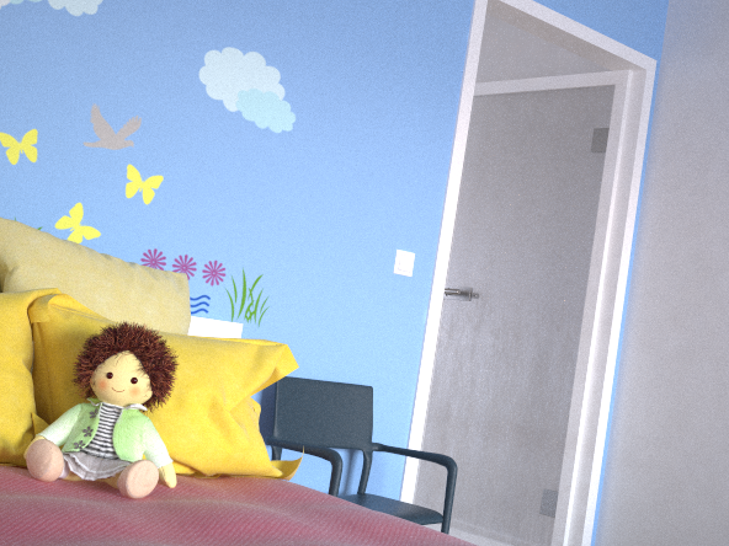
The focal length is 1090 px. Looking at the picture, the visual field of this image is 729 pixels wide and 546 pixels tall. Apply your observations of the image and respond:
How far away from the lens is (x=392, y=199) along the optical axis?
358cm

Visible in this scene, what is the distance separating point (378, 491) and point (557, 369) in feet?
3.85

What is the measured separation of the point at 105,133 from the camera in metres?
2.96

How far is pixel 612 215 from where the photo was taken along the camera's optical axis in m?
4.38

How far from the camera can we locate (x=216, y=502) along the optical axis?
6.67 feet

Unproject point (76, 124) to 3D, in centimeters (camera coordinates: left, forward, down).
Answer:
(75, 291, -39)

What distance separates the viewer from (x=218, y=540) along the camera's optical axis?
176cm

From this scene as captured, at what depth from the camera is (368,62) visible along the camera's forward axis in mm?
3496

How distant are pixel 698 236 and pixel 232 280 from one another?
75.8 inches

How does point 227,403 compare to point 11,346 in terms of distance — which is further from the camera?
point 227,403

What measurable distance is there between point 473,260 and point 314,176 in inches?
64.9

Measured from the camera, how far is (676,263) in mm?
4212

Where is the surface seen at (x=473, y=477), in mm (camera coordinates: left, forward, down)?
(-471, 4683, 884)

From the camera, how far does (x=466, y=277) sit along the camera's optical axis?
16.1ft

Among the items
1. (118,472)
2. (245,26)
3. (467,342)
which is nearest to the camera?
(118,472)

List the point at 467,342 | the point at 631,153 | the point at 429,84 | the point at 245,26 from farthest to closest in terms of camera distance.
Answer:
1. the point at 467,342
2. the point at 631,153
3. the point at 429,84
4. the point at 245,26

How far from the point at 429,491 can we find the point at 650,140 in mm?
1815

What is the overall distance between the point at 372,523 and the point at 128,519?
0.50 m

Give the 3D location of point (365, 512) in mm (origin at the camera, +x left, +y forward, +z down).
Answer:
(-2, 2190, 480)

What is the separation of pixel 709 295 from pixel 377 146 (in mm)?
1464

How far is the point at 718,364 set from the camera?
399 cm

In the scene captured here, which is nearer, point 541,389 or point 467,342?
point 541,389

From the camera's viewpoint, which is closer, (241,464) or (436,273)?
(241,464)
